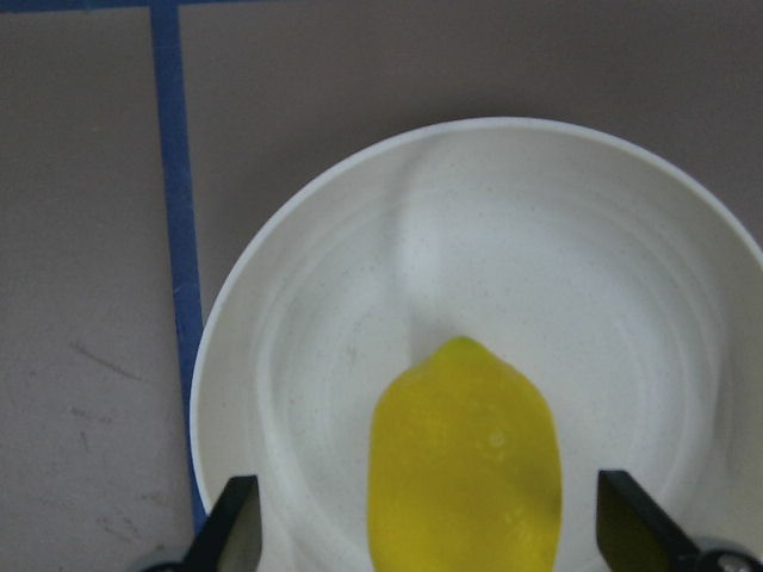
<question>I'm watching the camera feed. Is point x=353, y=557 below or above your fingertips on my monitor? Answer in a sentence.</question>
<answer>In the image, point x=353, y=557 is below the fingertips.</answer>
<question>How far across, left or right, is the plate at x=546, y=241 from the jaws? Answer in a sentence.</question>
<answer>The left/right displacement of the plate at x=546, y=241 relative to the tool tip is 4.4 cm right.</answer>
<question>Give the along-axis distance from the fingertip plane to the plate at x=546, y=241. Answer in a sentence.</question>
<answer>Along the gripper's pointing direction, the plate at x=546, y=241 lies ahead of the fingertips by 4.0 cm.</answer>
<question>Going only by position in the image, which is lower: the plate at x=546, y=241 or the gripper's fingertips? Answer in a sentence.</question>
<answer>In the image, the gripper's fingertips appear lower than the plate at x=546, y=241.</answer>
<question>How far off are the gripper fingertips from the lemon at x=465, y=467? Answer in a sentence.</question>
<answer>The distance separating the lemon at x=465, y=467 from the fingertips is 2.2 cm.</answer>
